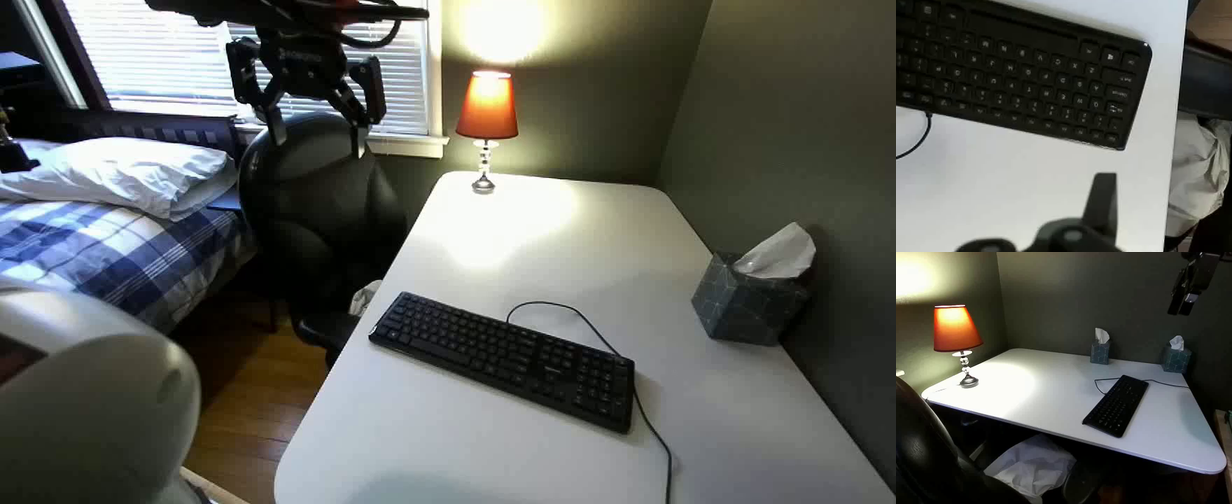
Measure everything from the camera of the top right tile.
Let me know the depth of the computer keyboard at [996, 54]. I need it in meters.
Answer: ~0.520 m
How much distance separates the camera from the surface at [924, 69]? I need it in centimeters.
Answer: ~52.7 cm
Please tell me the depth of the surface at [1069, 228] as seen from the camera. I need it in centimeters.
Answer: ~11.7 cm
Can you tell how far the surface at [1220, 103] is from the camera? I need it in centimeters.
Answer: ~61.2 cm
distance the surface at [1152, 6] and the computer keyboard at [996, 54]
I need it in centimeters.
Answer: ~17.5 cm
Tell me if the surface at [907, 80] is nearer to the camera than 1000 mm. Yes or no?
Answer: yes
